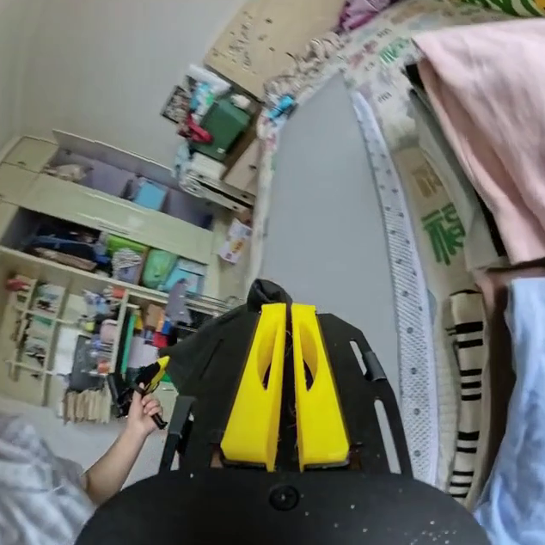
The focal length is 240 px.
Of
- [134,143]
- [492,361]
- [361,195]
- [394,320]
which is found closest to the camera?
[492,361]

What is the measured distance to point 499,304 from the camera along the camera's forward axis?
191mm

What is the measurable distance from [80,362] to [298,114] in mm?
2635

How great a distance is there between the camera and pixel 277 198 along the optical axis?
0.938 m

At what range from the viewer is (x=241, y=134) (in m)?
1.862

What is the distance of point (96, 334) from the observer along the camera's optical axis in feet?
6.392

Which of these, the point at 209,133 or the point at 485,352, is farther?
the point at 209,133

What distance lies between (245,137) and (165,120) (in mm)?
1042

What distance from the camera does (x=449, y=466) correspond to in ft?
0.637

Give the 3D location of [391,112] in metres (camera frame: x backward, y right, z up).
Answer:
(-0.549, 0.313, 0.455)

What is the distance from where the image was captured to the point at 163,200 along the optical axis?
269.3 centimetres

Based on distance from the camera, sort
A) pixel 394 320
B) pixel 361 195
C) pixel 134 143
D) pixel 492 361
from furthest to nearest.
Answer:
pixel 134 143 > pixel 361 195 > pixel 394 320 > pixel 492 361

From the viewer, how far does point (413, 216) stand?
0.405 meters

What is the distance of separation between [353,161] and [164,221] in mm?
2387

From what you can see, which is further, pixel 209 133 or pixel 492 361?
pixel 209 133

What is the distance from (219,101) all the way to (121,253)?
1637 millimetres

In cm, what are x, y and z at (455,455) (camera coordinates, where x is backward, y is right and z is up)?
(-19.6, 23.8, -22.6)

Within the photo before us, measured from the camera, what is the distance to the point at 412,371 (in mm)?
300

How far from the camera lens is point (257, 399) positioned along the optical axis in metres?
0.067

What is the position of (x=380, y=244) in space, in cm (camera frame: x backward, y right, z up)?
(-44.2, 20.7, 5.9)

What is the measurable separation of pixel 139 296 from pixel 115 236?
699 mm

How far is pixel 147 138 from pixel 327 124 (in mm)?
2300
